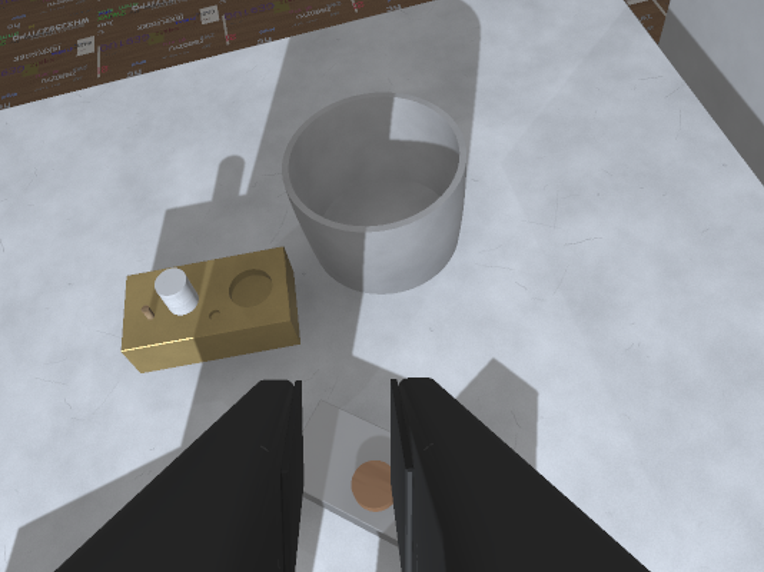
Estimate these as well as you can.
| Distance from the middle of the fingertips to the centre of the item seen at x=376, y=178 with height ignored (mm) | 246 |
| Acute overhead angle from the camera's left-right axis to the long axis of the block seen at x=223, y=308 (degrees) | 9 |
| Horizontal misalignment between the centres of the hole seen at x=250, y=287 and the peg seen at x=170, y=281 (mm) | 42 |
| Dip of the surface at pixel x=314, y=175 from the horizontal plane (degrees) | 86 |
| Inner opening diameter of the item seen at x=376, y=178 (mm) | 102 |
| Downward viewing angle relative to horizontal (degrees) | 58 |
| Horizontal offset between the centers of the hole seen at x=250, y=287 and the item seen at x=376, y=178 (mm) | 99 |
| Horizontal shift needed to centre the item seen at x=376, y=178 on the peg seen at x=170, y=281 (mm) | 138 |
